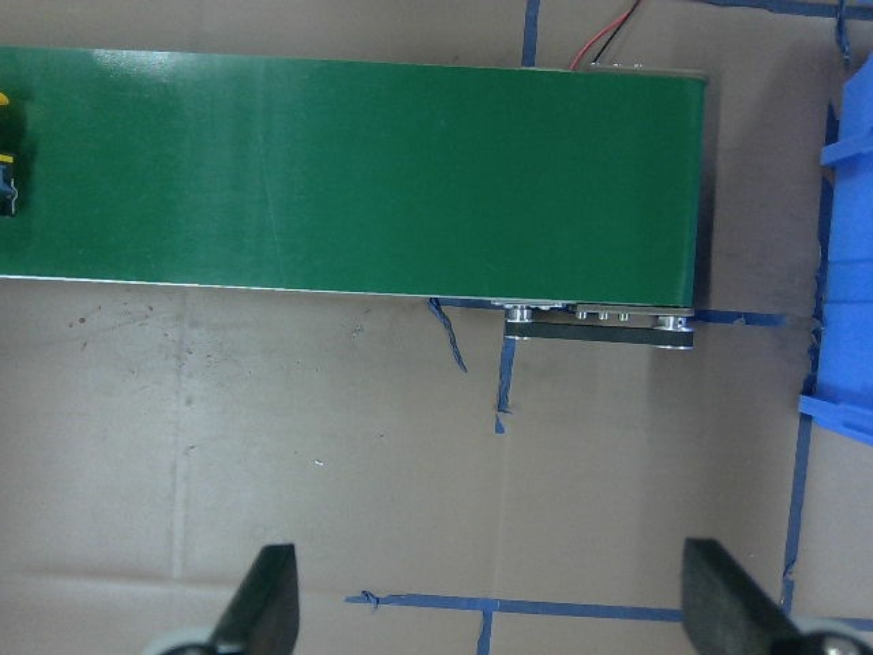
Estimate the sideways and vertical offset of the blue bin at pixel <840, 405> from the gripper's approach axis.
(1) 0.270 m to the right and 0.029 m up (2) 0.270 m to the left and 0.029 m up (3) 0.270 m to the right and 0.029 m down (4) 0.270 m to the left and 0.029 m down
3
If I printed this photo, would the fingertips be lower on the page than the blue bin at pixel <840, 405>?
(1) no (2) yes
2
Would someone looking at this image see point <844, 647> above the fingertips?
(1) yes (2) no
2
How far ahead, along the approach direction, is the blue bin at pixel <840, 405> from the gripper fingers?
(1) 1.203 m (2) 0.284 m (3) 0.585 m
2
